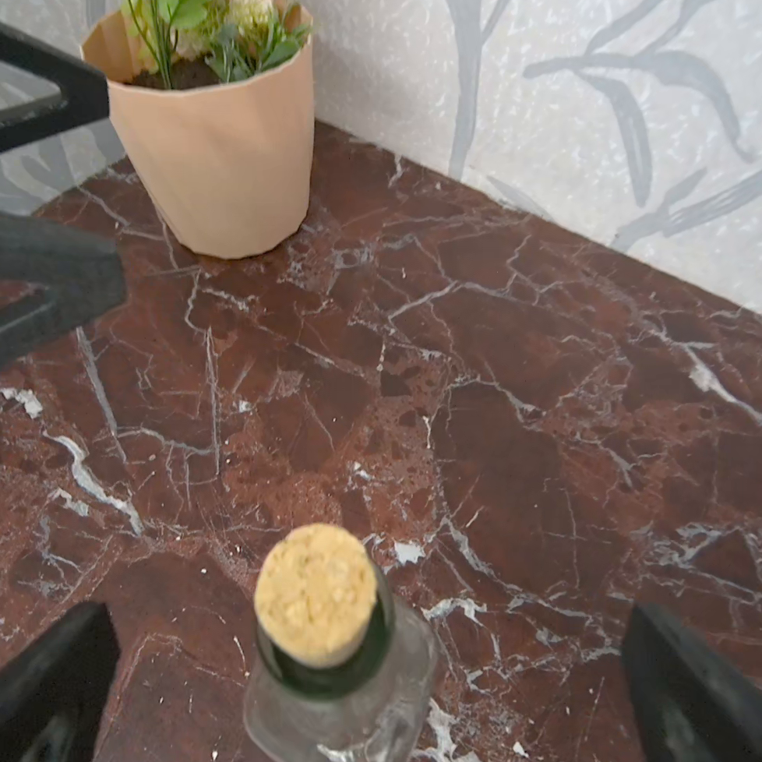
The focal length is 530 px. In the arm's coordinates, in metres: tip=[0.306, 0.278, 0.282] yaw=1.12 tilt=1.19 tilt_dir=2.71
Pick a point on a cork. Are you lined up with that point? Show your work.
Cork: at (316, 583)
Where the gripper would land if lowered vertically: (367, 625)
Error right in the image ≈ -0.010 m
Error up in the image ≈ 0.006 m
Image right, in the arm's axes = (cos(yaw), sin(yaw)) = (cos(1.12), sin(1.12)) = (0.436, 0.900)
Image up, in the arm's axes = (-sin(yaw), cos(yaw)) = (-0.900, 0.436)
Move = error right × image right + error up × image up = -0.010 × (0.436, 0.900) + 0.006 × (-0.900, 0.436) = (-0.010, -0.006) m
New position = tip + move = (0.306, 0.278) + (-0.010, -0.006) = (0.296, 0.272) m
Distance to move = √((-0.010)² + (-0.006)²) = 0.012 m
Lined up (within 0.02 m)? 0.012 < 0.02, so yes
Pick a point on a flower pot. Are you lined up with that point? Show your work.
Flower pot: at (218, 144)
Where the gripper would land if lowered vertically: (367, 625)
Error right in the image ≈ -0.128 m
Error up in the image ≈ 0.363 m
Image right, in the arm's axes = (cos(yaw), sin(yaw)) = (cos(1.12), sin(1.12)) = (0.436, 0.900)
Image up, in the arm's axes = (-sin(yaw), cos(yaw)) = (-0.900, 0.436)
Move = error right × image right + error up × image up = -0.128 × (0.436, 0.900) + 0.363 × (-0.900, 0.436) = (-0.383, 0.043) m
New position = tip + move = (0.306, 0.278) + (-0.383, 0.043) = (-0.077, 0.321) m
Distance to move = √((-0.383)² + 0.043²) = 0.385 m
Lined up (within 0.02 m)? 0.385 ≥ 0.02, so no
